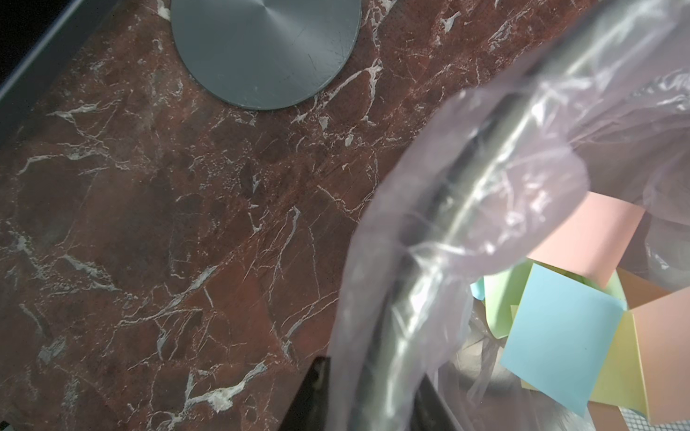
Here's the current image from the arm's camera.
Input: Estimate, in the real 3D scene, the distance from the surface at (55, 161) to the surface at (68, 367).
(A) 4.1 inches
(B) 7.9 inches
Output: B
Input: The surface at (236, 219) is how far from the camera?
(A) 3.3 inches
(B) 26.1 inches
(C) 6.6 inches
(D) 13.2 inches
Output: D
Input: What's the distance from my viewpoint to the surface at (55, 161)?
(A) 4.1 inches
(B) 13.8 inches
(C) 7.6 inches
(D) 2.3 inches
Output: B
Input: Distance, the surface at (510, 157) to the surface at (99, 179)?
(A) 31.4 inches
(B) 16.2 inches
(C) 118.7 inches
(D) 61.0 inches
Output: B
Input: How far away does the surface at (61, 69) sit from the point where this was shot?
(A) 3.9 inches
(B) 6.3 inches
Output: B
